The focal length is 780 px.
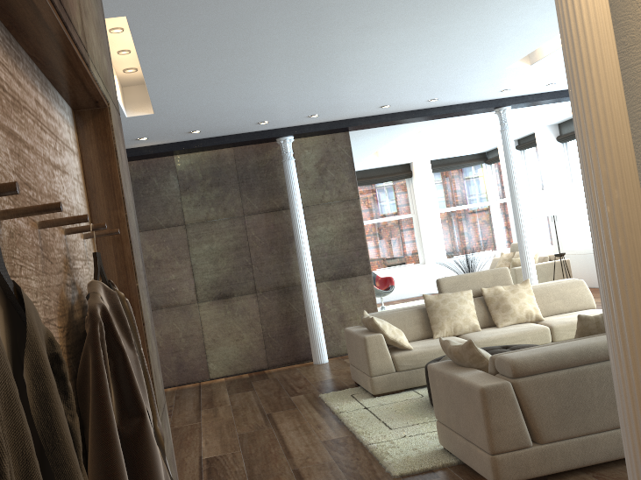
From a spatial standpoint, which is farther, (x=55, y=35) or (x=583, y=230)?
(x=583, y=230)

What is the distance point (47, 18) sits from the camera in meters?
1.49

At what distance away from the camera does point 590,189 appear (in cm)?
246

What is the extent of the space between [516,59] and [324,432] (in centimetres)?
414

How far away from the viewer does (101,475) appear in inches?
59.9

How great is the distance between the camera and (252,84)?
698 cm

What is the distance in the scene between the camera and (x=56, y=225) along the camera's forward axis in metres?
1.51

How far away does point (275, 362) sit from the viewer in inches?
394

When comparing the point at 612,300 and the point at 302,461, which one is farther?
the point at 302,461

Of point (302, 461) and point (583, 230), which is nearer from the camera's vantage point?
point (302, 461)

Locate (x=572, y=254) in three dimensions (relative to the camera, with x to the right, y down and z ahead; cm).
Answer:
(453, 26, 1400)

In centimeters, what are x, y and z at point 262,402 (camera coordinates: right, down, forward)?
(-58, 164, 784)

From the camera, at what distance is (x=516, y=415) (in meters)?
4.18

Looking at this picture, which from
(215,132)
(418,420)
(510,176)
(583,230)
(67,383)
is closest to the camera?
(67,383)

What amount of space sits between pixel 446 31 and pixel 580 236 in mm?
9017

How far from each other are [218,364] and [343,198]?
8.81ft

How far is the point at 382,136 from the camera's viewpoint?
39.6ft

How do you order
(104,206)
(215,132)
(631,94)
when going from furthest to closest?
(215,132) → (631,94) → (104,206)

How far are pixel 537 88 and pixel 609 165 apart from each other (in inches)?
306

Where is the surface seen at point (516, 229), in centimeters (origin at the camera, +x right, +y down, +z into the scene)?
(261, -13, 1032)

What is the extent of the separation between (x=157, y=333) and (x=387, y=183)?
354 inches

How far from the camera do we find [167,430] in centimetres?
259

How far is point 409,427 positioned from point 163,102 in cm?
365
